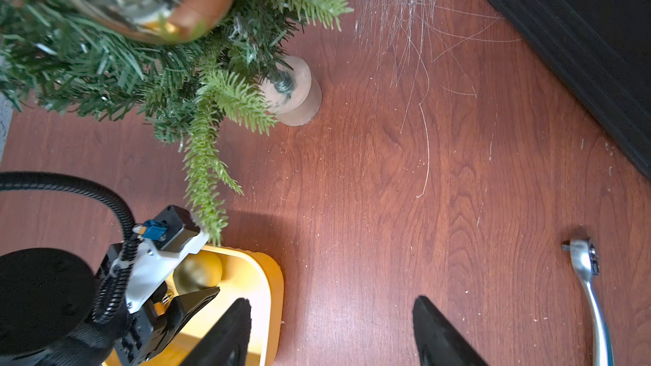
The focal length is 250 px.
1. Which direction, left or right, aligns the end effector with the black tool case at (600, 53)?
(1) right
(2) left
1
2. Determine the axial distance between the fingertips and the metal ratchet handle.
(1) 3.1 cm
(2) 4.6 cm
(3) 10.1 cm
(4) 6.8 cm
3
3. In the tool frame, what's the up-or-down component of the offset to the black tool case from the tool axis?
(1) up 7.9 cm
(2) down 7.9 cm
1
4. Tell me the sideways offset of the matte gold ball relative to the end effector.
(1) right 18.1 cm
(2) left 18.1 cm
2
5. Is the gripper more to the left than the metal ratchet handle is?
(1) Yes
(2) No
1
